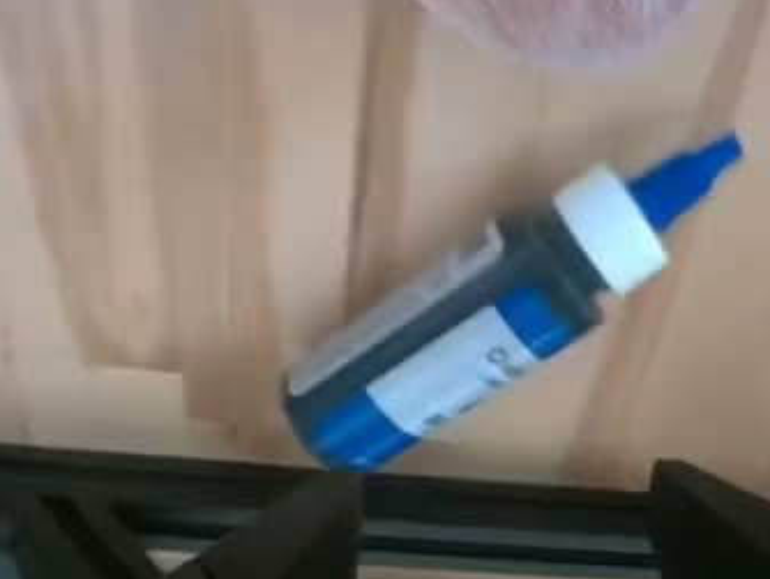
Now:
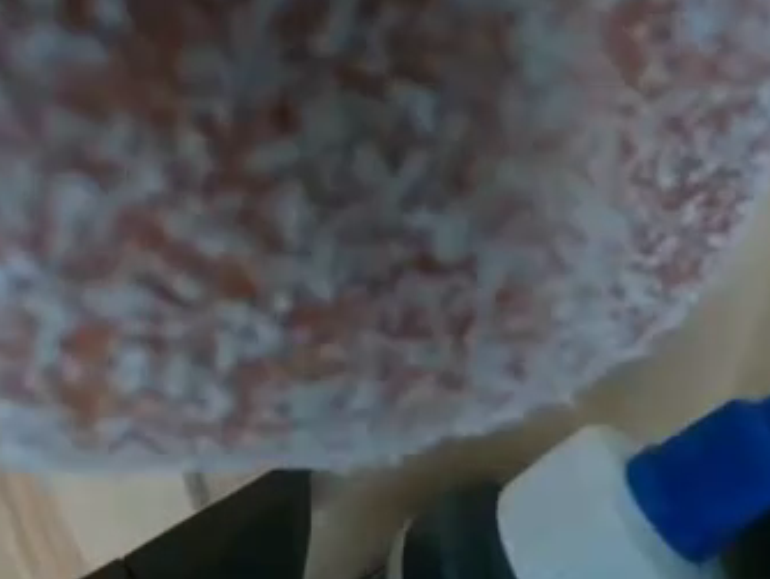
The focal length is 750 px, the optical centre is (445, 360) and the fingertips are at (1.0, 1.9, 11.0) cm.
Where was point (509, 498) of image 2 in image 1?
[562, 205]
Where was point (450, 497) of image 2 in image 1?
[511, 207]
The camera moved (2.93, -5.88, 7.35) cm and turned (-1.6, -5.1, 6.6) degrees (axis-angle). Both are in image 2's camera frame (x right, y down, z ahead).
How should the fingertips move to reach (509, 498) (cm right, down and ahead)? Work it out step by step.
Same point in image 1: (562, 205)
Lens distortion: small
With the camera's turn undone = (562, 205) rotated by (1.6, 5.1, -6.6) degrees = (612, 164)
Parallax in y = 164 - 498 = -334 px
Pixels from centre = 164 - 360 = -196 px
Depth = (focal length * move down - pixels from centre * move ahead) / parallax = (750 * (-5.88) - (-196) * 7.35) / (-334) = (-4410 - (-1440.6)) / (-334) = -2969.4 / (-334) = 8.9 cm
Right of the camera = (x - centre x) * depth / focal length = (509 - 445) * 8.9 / 750 = 0.8 cm
Down from the camera = (y - centre y) * depth / focal length = (498 - 360) * 8.9 / 750 = 1.6 cm
From the fingertips = (right, down, depth) - fingertips = (0.8, 1.6, 8.9) - (1.0, 1.9, 11.0) = (-0.2, -0.3, -2.1) cm
Between the fingers? yes
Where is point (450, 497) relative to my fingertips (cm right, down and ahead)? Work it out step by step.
Same point in image 1: (511, 207)
Lens distortion: small
With the camera's turn undone = (511, 207) rotated by (1.6, 5.1, -6.6) degrees = (560, 173)
Parallax in y = 173 - 497 = -324 px
Pixels from centre = 173 - 360 = -187 px
Depth = (focal length * move down - pixels from centre * move ahead) / parallax = (750 * (-5.88) - (-187) * 7.35) / (-324) = (-4410 - (-1374.45)) / (-324) = -3035.55 / (-324) = 9.4 cm
Right of the camera = (x - centre x) * depth / focal length = (450 - 445) * 9.4 / 750 = 0.1 cm
Down from the camera = (y - centre y) * depth / focal length = (497 - 360) * 9.4 / 750 = 1.7 cm
From the fingertips = (right, down, depth) - fingertips = (0.1, 1.7, 9.4) - (1.0, 1.9, 11.0) = (-0.9, -0.2, -1.6) cm
Between the fingers? yes
